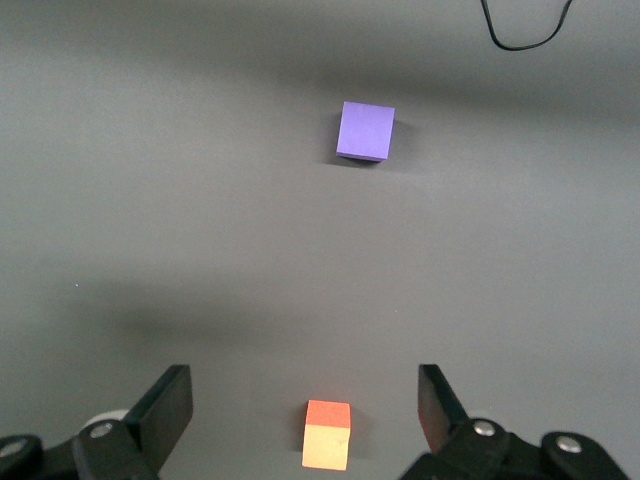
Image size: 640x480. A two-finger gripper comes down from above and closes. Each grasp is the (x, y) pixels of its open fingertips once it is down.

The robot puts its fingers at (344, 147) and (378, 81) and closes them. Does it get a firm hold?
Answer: No

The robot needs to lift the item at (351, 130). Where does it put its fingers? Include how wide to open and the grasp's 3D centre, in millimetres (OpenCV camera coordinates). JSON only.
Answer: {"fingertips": [[332, 130], [396, 138]], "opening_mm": 81, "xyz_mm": [52, -134, 483]}

